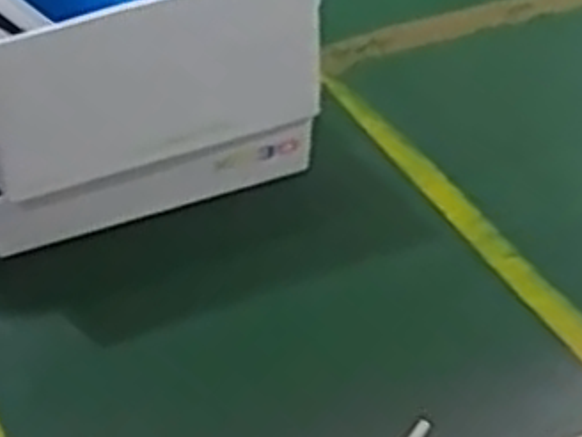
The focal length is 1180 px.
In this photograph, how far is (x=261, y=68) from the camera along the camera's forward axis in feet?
2.490

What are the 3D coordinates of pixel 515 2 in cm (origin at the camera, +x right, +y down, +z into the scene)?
(17.9, -17.8, 101.5)

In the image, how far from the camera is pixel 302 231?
0.802m

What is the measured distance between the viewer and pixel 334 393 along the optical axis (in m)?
0.717

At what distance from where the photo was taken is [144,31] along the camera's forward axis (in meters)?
0.699

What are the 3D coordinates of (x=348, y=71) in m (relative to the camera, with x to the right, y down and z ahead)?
(0.042, -0.112, 0.919)

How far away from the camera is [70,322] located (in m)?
0.727

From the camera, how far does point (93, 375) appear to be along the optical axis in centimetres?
69.6

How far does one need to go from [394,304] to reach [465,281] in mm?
47

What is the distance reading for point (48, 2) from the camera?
74.7 cm

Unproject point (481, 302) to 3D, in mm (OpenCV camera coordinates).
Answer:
(112, 50, 759)

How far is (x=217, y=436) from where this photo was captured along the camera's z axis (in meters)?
0.678

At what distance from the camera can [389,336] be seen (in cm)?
74.2

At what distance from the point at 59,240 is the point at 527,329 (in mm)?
293
